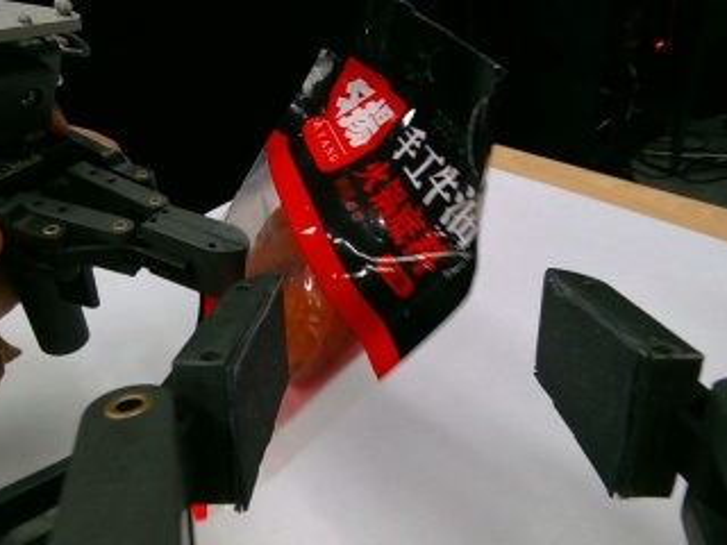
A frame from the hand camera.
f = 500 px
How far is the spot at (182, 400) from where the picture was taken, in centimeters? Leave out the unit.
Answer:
6.8
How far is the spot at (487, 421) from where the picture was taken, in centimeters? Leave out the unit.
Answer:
28.7
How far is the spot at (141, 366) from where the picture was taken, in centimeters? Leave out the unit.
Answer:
37.5
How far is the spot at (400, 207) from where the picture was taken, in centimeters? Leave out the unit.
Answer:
12.3
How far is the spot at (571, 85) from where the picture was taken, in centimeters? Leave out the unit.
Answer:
147.9
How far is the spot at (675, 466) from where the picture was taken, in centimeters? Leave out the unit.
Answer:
7.1
